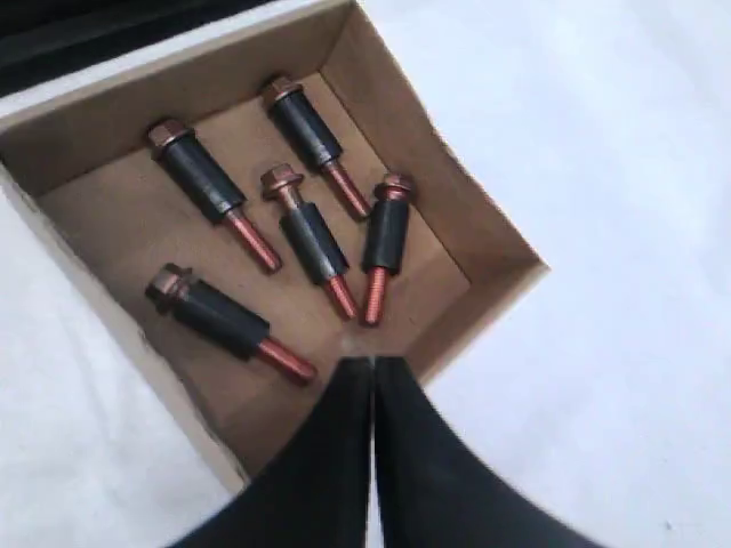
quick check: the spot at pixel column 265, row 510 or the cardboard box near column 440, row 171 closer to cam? the spot at pixel column 265, row 510
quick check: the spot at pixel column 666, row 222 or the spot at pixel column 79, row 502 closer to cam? the spot at pixel column 79, row 502
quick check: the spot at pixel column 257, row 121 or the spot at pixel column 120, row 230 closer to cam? the spot at pixel column 120, row 230
